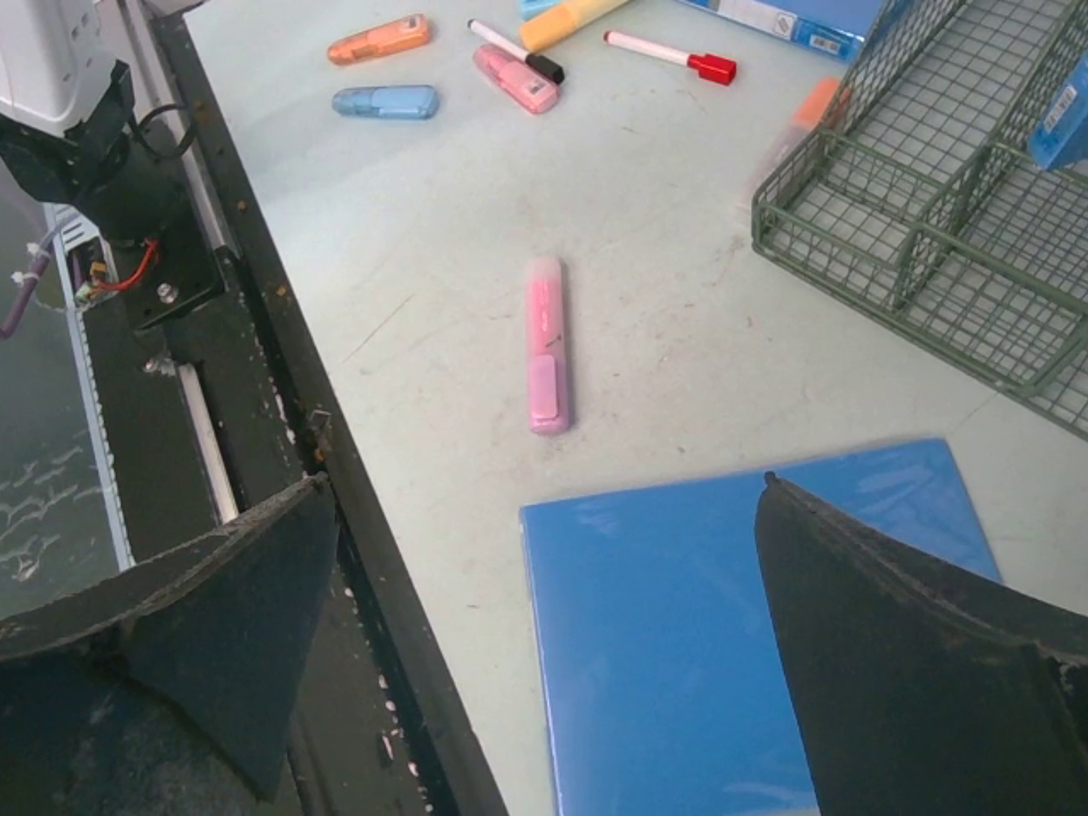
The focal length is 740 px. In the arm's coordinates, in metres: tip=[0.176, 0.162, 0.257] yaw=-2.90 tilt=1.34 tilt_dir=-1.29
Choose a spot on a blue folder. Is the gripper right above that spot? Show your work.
Blue folder: at (668, 701)
Spot straight below the gripper: (638, 645)
Error right in the picture ≈ 0.013 m
Error up in the picture ≈ -0.026 m
Picture right, in the arm's axes = (cos(yaw), sin(yaw)) = (cos(-2.90), sin(-2.90)) = (-0.971, -0.239)
Picture up, in the arm's axes = (-sin(yaw), cos(yaw)) = (0.239, -0.971)
Move = error right · picture right + error up · picture up = 0.013 · (-0.971, -0.239) + (-0.026) · (0.239, -0.971) = (-0.019, 0.022) m
Goal = tip + move = (0.176, 0.162) + (-0.019, 0.022) = (0.157, 0.184) m
Distance to move = √((-0.019)² + 0.022²) = 0.029 m
Lined up (within 0.02 m)? 0.029 ≥ 0.02, so no
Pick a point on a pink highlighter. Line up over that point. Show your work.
Pink highlighter: at (548, 369)
Spot straight below the gripper: (638, 645)
Error right in the picture ≈ -0.044 m
Error up in the picture ≈ 0.155 m
Picture right, in the arm's axes = (cos(yaw), sin(yaw)) = (cos(-2.90), sin(-2.90)) = (-0.971, -0.239)
Picture up, in the arm's axes = (-sin(yaw), cos(yaw)) = (0.239, -0.971)
Move = error right · picture right + error up · picture up = -0.044 · (-0.971, -0.239) + 0.155 · (0.239, -0.971) = (0.080, -0.140) m
Goal = tip + move = (0.176, 0.162) + (0.080, -0.140) = (0.256, 0.022) m
Distance to move = √(0.080² + (-0.140)²) = 0.161 m
Lined up before the move (within 0.02 m)? 0.161 ≥ 0.02, so no
